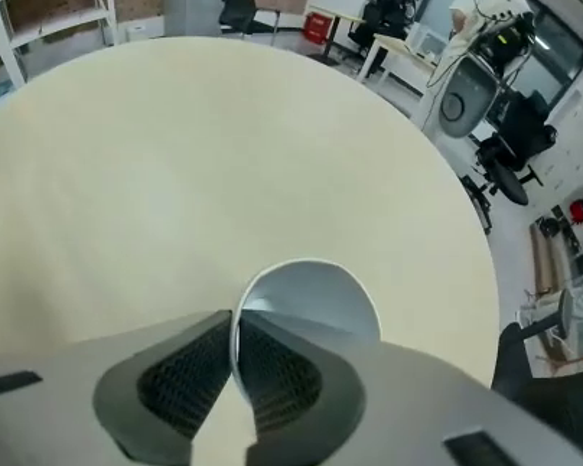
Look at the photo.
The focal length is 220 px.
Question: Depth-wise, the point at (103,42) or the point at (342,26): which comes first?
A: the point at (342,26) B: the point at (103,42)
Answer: B: the point at (103,42)

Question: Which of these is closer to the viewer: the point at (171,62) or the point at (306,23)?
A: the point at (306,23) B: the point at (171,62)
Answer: B: the point at (171,62)

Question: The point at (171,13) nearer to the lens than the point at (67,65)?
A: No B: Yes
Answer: A: No

